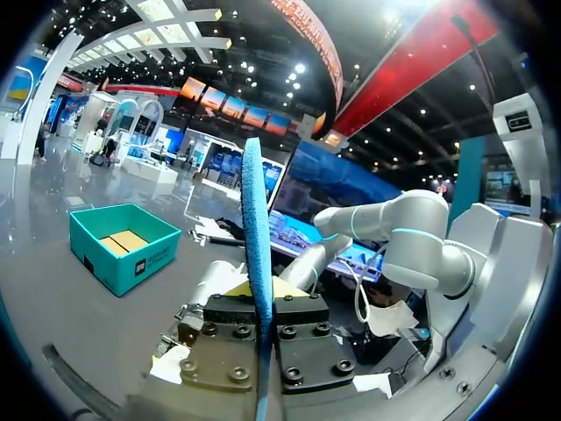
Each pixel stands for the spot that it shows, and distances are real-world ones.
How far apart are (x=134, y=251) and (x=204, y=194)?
526.6 cm

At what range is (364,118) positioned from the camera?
16.316 feet

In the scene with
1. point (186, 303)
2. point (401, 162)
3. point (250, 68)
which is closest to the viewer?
point (186, 303)

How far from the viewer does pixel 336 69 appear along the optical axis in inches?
150.82

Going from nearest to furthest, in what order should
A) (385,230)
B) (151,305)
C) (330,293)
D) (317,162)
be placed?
(385,230)
(151,305)
(317,162)
(330,293)

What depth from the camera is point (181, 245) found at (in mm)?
860

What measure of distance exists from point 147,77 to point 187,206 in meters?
6.928

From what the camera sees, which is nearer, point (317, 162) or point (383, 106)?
point (317, 162)

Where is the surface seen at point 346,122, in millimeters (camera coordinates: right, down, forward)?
(2471, -2993, 5512)

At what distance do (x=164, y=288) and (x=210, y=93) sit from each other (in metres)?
7.681

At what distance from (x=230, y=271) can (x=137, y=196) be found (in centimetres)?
363.6

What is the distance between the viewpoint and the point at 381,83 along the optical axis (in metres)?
3.403

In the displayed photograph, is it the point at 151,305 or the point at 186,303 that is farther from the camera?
the point at 186,303

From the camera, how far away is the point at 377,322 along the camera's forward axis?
1400 millimetres

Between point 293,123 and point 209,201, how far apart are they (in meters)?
4.363

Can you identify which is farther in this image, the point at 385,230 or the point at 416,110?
the point at 416,110

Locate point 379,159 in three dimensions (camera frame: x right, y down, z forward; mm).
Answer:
(4287, -2059, 6476)

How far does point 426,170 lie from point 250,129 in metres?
7.198

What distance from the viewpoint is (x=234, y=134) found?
6.523 meters

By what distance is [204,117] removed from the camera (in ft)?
20.358

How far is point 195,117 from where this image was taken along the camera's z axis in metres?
6.132

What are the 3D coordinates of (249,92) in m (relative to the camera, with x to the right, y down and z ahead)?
(-0.993, -4.655, 6.275)

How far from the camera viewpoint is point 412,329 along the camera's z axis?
0.765m
